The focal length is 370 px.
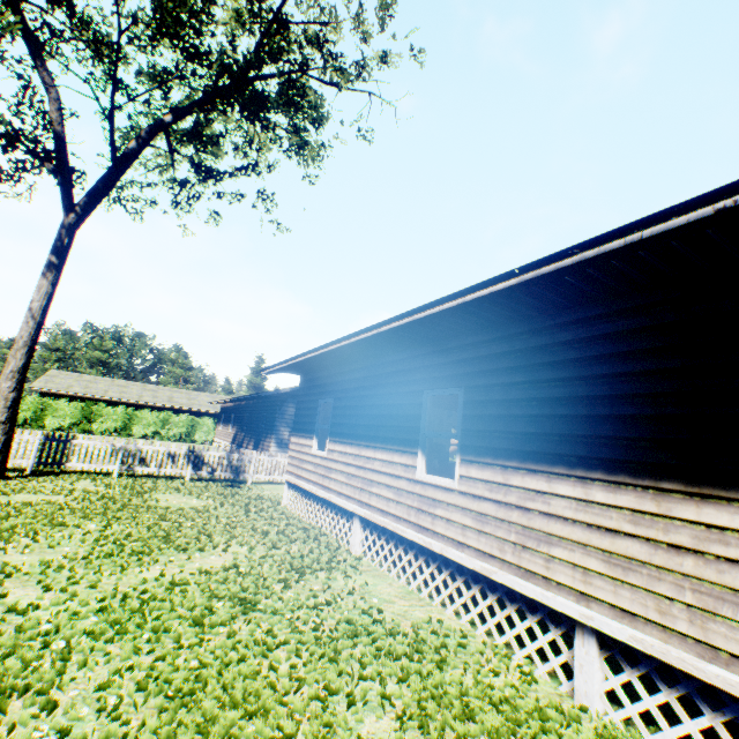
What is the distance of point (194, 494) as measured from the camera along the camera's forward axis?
12.1 meters

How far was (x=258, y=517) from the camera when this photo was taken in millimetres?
10328

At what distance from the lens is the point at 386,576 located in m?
6.82

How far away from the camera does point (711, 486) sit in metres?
3.23

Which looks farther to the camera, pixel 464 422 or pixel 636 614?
pixel 464 422

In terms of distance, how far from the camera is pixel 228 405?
3472 centimetres

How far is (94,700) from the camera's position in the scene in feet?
10.4

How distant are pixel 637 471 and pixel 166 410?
4060 centimetres

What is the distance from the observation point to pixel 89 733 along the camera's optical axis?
2844 millimetres

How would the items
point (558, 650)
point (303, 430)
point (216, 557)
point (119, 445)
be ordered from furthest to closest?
point (119, 445) > point (303, 430) > point (216, 557) > point (558, 650)

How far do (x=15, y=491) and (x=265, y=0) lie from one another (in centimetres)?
1802

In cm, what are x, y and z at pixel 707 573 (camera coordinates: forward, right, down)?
(315, 288, 174)

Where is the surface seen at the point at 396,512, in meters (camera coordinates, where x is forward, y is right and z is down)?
(6.95, 0.51, 2.68)

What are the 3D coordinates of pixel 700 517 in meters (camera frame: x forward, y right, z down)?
(3.25, 2.91, 1.31)

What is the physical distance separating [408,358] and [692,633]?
5.46m

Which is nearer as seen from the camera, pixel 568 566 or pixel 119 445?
pixel 568 566

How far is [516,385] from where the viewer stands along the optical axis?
204 inches

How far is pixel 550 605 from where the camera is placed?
4102mm

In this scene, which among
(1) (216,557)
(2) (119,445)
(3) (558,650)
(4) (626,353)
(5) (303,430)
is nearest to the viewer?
(4) (626,353)

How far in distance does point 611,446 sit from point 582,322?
1506mm

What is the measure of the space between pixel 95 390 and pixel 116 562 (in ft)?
127

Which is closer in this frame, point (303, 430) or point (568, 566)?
point (568, 566)

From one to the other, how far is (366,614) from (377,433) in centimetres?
352
